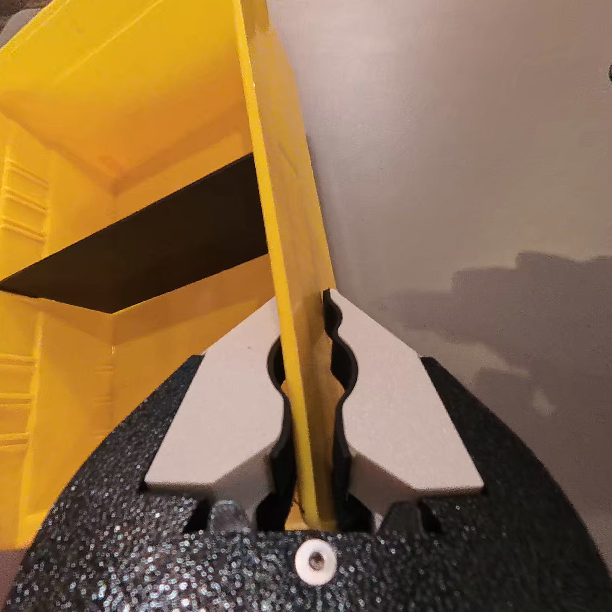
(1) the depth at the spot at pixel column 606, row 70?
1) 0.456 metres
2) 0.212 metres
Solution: 2
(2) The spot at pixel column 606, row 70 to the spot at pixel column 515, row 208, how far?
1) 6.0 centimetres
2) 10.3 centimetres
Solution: 2
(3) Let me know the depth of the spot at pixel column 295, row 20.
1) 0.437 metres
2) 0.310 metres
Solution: 2
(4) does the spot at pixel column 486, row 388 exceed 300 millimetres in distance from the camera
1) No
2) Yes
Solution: 1
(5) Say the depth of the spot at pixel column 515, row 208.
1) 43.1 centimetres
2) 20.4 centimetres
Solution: 2
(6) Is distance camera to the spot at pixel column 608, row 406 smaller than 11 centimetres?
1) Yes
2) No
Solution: 2
